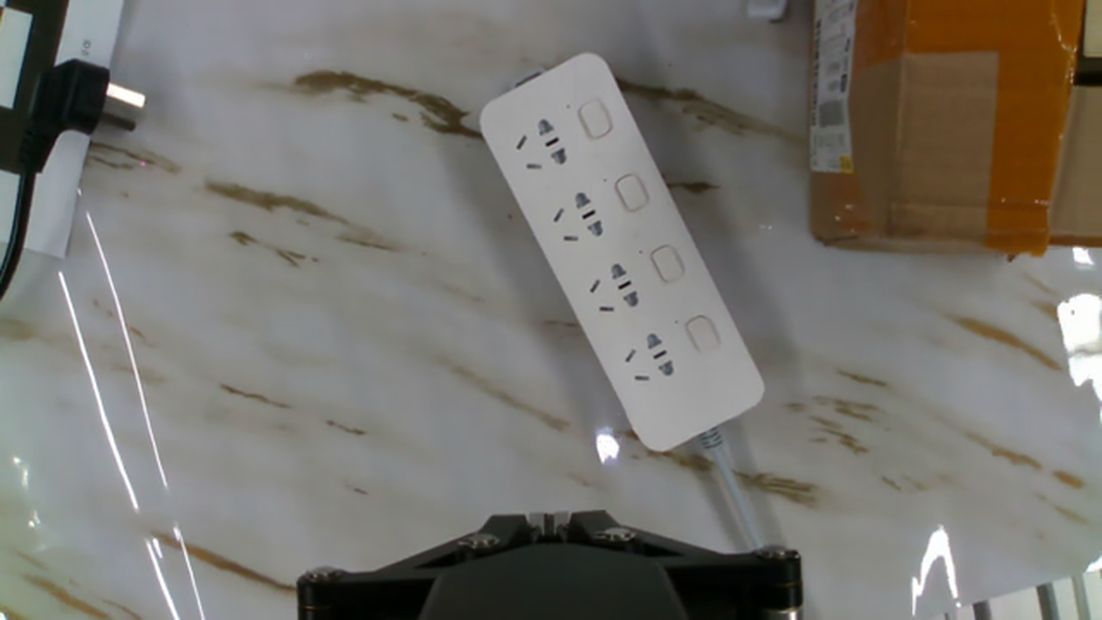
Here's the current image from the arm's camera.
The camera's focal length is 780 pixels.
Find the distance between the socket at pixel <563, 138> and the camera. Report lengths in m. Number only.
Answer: 0.404
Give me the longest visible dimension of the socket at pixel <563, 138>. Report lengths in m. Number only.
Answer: 0.208
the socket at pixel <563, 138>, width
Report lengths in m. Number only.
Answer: 0.072
